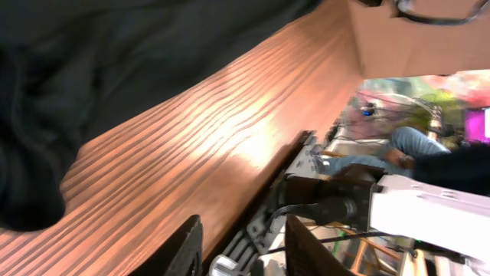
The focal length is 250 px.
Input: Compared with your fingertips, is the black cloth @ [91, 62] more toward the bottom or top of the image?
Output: The black cloth @ [91, 62] is closer to the top edge than the fingertips.
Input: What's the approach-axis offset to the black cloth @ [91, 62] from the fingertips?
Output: 0.164 m from the fingertips.
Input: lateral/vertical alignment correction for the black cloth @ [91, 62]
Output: Translate 0.142 m left and 0.035 m up.
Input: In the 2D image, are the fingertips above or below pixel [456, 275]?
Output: In the 2D image, the fingertips are above pixel [456, 275].
